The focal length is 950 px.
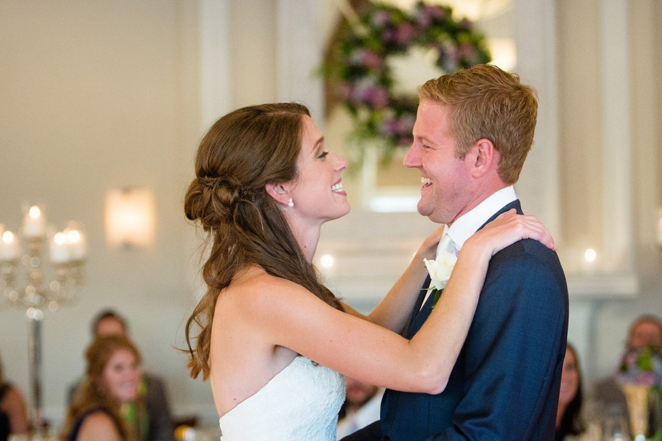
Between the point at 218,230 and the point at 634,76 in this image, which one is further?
the point at 634,76

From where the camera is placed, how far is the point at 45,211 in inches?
286

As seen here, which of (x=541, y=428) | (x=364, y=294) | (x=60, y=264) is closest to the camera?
(x=541, y=428)

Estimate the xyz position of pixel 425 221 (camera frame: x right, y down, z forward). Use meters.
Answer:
(0.67, 0.01, 6.73)

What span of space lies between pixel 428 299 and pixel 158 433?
457 cm

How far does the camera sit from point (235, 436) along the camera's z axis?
2.30 m

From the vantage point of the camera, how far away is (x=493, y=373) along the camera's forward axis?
1949 millimetres

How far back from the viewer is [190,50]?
684 cm

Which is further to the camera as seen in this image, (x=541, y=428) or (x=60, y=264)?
(x=60, y=264)

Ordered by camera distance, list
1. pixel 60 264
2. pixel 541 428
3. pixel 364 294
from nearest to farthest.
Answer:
pixel 541 428
pixel 60 264
pixel 364 294

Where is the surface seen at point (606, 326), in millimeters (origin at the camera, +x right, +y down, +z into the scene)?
(1956, 754, 6709)

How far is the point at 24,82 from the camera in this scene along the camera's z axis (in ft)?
24.1

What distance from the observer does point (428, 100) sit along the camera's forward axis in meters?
2.29

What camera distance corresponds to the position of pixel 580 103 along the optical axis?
6715 mm

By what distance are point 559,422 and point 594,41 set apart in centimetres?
316

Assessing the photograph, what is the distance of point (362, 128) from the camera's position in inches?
264

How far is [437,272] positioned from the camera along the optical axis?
2161mm

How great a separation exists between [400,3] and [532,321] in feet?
17.1

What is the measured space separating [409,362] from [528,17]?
5.15 metres

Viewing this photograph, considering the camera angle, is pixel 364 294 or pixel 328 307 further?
pixel 364 294

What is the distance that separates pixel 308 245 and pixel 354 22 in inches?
187

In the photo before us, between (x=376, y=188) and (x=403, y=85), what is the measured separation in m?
0.75

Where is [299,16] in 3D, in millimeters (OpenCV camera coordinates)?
(-225, -1443, 6782)
